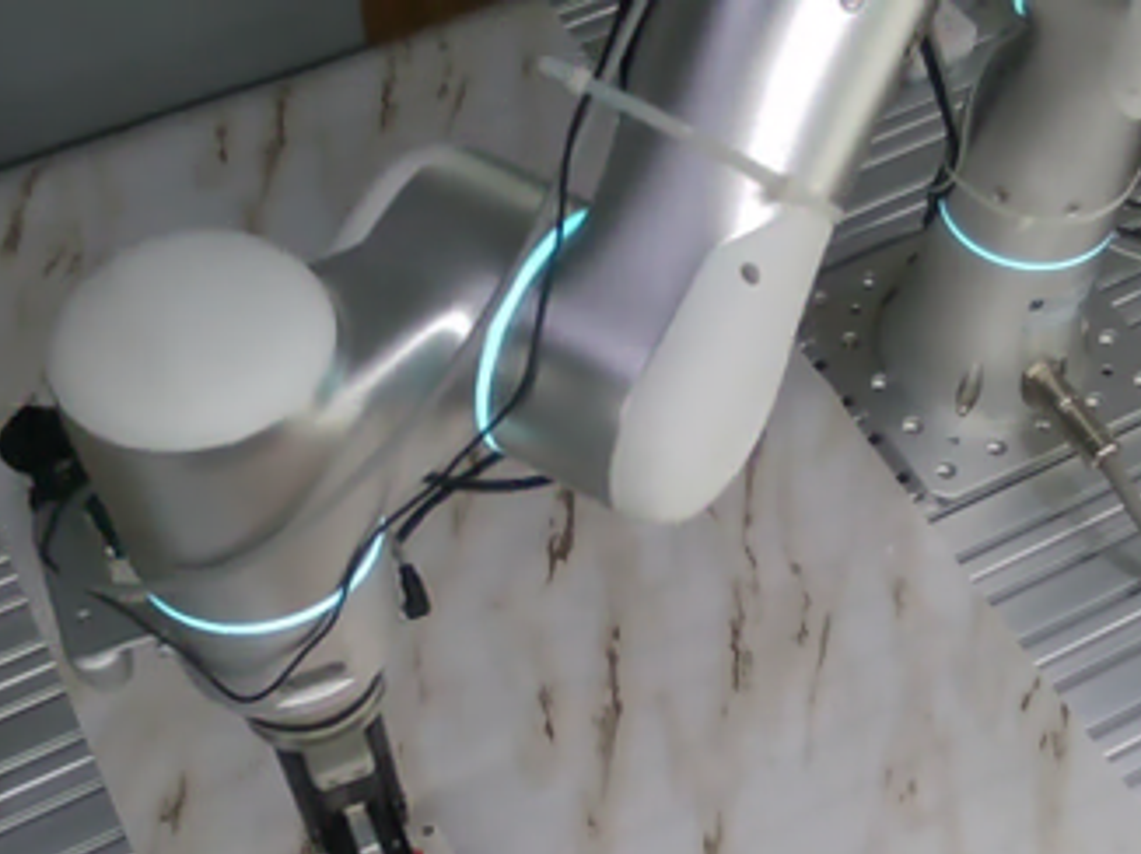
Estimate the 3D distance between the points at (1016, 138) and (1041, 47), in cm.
6.5
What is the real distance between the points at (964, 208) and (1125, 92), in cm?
14.8
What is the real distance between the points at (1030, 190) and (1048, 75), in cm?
8.5
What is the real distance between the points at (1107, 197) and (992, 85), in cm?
10.9
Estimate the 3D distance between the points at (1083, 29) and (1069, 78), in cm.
4.1
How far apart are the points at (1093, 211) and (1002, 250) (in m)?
0.06
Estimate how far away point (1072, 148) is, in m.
1.00
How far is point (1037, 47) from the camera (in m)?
0.96
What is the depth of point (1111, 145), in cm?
100.0
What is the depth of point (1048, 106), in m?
0.98
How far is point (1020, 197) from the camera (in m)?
1.04
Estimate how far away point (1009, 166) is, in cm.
102.7
